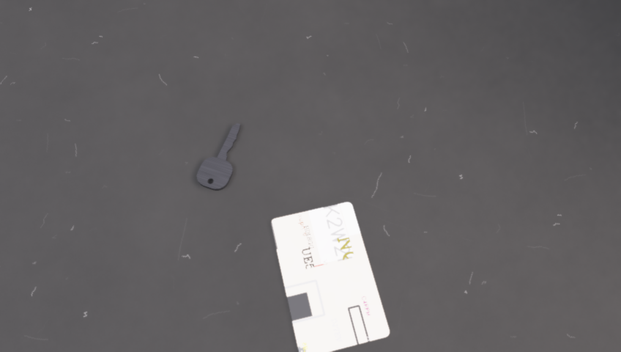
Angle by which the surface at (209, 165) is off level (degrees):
0
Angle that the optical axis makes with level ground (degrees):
66
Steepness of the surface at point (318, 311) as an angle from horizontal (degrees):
0
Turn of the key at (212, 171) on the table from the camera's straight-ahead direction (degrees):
19
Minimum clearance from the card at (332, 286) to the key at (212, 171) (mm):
39
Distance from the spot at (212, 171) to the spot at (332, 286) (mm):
109
